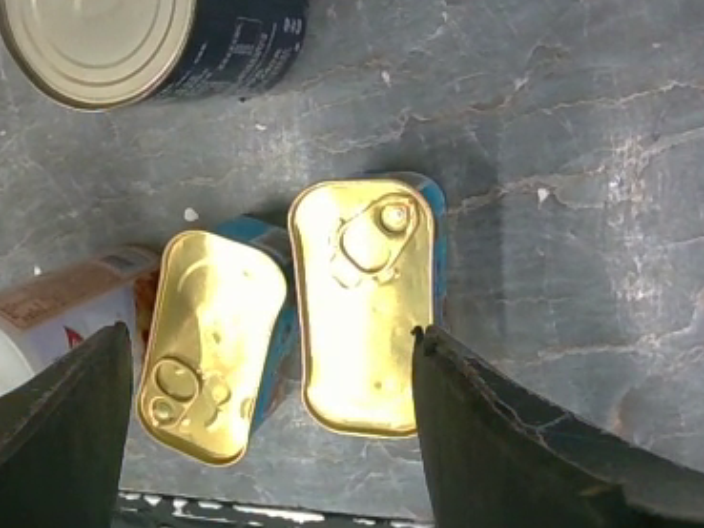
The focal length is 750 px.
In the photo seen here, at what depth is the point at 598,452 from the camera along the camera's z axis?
90 mm

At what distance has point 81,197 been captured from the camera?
1.185 feet

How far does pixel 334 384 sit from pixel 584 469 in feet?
0.705

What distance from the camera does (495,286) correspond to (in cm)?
31.9

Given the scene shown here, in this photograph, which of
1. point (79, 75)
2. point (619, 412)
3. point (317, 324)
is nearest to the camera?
point (79, 75)

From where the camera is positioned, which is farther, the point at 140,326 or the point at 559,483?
the point at 140,326

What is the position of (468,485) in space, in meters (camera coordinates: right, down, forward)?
(0.017, 0.032, 0.111)

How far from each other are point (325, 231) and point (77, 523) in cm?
18.8

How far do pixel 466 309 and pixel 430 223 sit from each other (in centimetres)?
6.9

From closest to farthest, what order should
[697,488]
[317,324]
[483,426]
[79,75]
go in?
[697,488]
[483,426]
[79,75]
[317,324]

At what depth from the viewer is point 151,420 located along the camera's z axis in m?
0.321

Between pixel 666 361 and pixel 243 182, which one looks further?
pixel 243 182

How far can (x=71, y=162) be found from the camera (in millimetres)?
358

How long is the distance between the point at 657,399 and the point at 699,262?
5.8 centimetres

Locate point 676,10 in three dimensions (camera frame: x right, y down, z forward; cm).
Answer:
(11.6, -9.2, 28.0)

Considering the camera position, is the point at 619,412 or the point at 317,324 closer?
the point at 317,324

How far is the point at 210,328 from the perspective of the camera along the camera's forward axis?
0.994 ft

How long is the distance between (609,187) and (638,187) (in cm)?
1.0

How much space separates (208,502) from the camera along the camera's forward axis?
1.252 ft

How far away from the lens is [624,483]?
3.10 inches

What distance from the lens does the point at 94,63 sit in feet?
0.754

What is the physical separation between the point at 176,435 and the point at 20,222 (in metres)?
0.147

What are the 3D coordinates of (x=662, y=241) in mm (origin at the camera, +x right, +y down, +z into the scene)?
(119, -9, 299)
